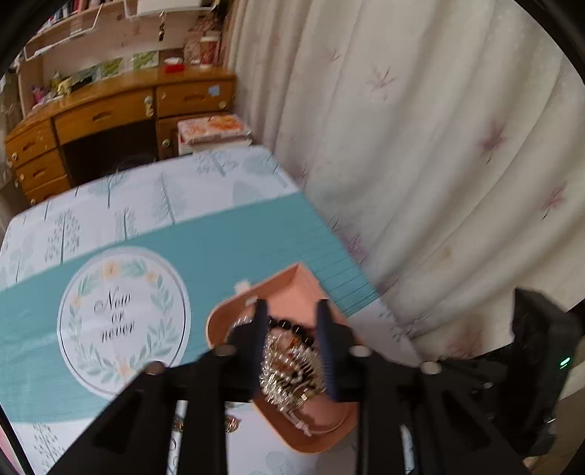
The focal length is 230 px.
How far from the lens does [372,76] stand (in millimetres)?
297

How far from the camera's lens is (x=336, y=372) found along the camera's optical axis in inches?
2.88

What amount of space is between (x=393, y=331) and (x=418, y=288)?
0.07 m

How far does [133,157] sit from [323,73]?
89.4 centimetres

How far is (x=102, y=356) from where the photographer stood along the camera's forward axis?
171mm

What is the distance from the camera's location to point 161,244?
0.945 ft

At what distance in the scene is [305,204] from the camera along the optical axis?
0.40m

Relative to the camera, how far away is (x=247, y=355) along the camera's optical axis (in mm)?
80

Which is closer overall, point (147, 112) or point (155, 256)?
point (155, 256)

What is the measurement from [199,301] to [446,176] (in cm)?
35.1

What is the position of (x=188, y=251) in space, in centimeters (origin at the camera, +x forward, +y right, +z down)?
(29.3, -14.1, 1.8)

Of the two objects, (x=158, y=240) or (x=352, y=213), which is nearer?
(x=158, y=240)

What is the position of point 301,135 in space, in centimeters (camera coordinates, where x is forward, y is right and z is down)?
(57.8, 2.5, -27.1)

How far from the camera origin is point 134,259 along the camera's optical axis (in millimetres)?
263

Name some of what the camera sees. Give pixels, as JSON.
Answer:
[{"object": "bead bracelet", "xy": [286, 325]}]

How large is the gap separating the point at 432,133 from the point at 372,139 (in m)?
0.11

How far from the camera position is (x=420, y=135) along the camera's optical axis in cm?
30.4
